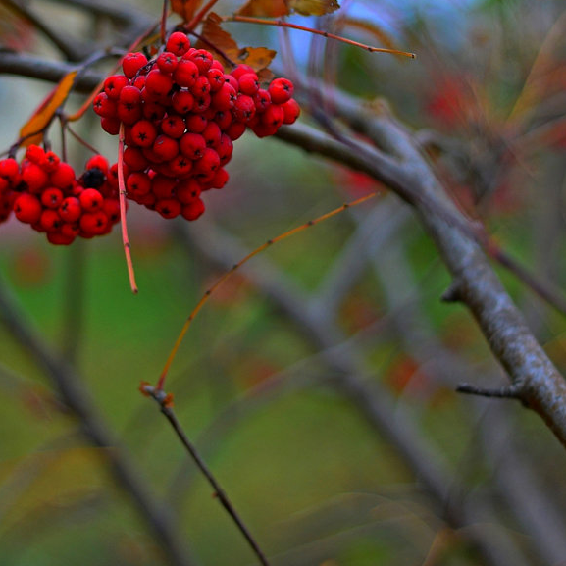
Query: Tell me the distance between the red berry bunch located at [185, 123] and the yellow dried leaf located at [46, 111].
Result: ~6 centimetres.
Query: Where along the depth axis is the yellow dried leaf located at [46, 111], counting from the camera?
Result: ~34 centimetres.
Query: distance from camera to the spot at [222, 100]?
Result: ~31 centimetres.
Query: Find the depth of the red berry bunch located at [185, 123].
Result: ~31 centimetres.
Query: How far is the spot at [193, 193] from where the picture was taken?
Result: ~32 centimetres.
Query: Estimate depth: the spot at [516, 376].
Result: ~34 centimetres.
